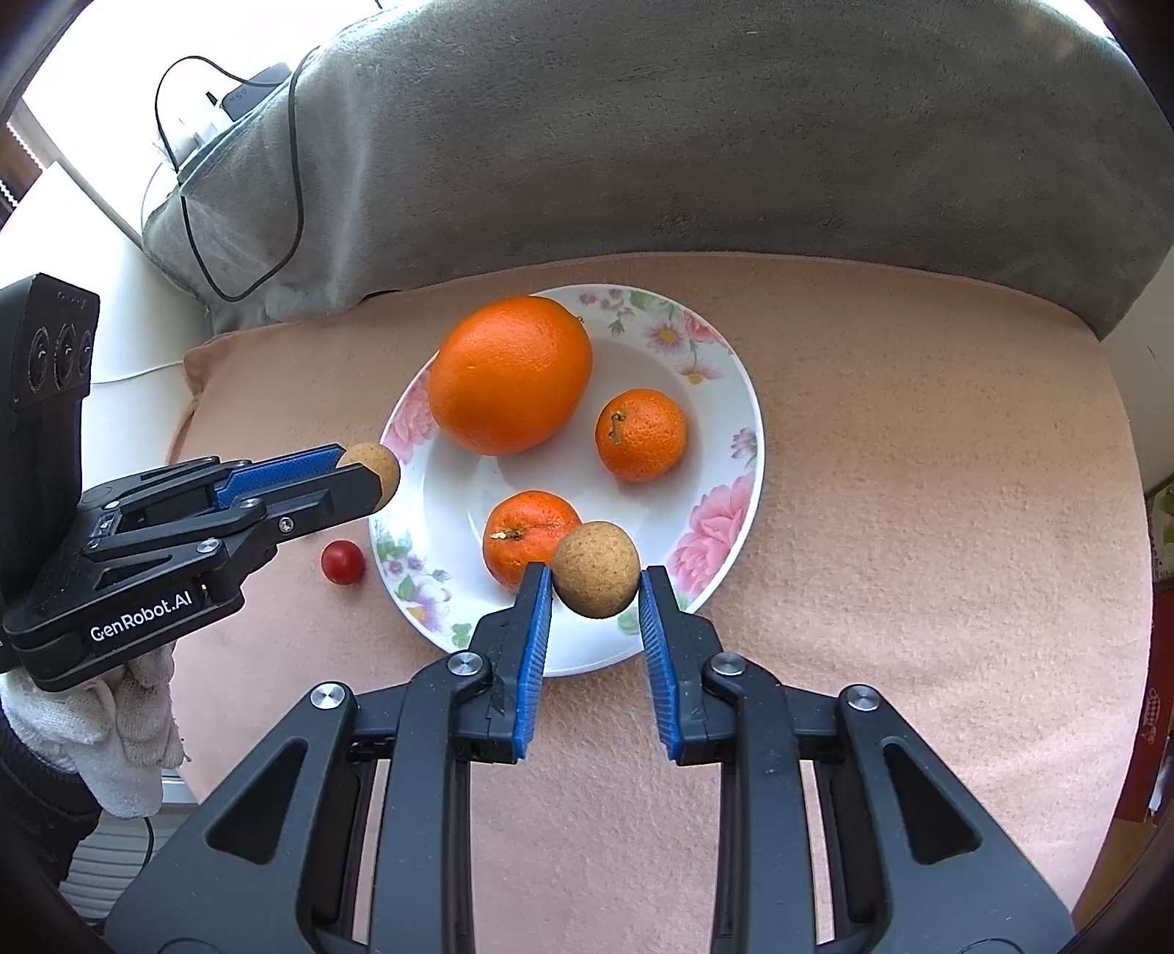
Q1. In the camera's image, would moving the small round tan fruit at (596, 561) straight to the left head it toward the small red fruit at (344, 564)?
A1. Yes.

Q2. In standard pixel coordinates, does the small red fruit at (344, 564) have a smaller x-coordinate than the small round tan fruit at (596, 561)?
A2. Yes.

Q3. If a lamp at the camera lit two equally pale objects, which would get more light, the small round tan fruit at (596, 561) or the small red fruit at (344, 564)?
A3. The small round tan fruit.

